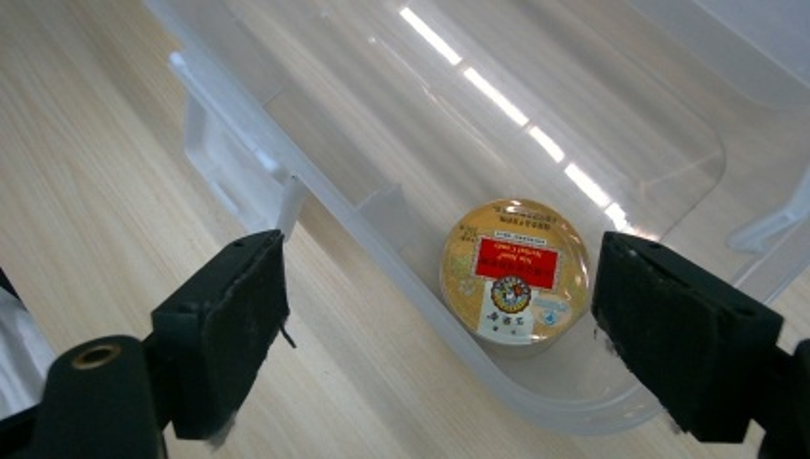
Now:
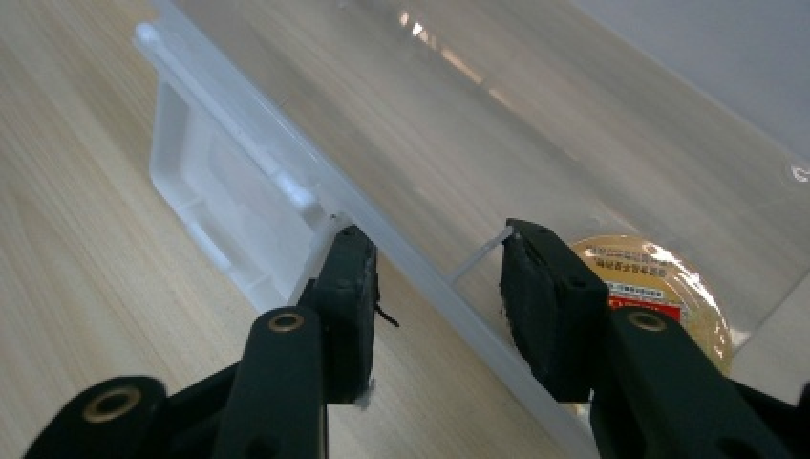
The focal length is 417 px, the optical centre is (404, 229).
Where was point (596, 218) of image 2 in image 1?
[514, 189]
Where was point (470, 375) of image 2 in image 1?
[411, 304]
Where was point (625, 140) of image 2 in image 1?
[542, 128]
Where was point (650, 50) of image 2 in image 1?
[568, 56]
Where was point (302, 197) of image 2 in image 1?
[270, 165]
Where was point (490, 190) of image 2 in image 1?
[433, 165]
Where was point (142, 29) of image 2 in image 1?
[174, 56]
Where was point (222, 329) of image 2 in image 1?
hidden
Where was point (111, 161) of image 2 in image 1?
[142, 139]
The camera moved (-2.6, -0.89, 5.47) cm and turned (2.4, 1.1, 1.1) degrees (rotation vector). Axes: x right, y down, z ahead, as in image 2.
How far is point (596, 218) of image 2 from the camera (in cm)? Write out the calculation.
In image 1: (514, 189)
Lens distortion: small
Corrected for the turn = (514, 189) rotated by (-2.4, -1.1, -1.1) degrees = (505, 205)
Parallax in x = 505 - 596 = -91 px
Pixels from centre = 505 - 404 = 101 px
Depth = (focal length × move right - pixels from centre × move ahead) / parallax = (417 × (-2.6) - 101 × 5.47) / (-91) = (-1084.2 - 552.47) / (-91) = -1636.67 / (-91) = 18.0 cm
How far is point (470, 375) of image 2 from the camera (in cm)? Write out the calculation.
In image 1: (411, 304)
Lens distortion: small
Corrected for the turn = (411, 304) rotated by (-2.4, -1.1, -1.1) degrees = (405, 322)
Parallax in x = 405 - 470 = -65 px
Pixels from centre = 405 - 404 = 1 px
Depth = (focal length × move right - pixels from centre × move ahead) / parallax = (417 × (-2.6) - 1 × 5.47) / (-65) = (-1084.2 - 5.47) / (-65) = -1089.67 / (-65) = 16.8 cm
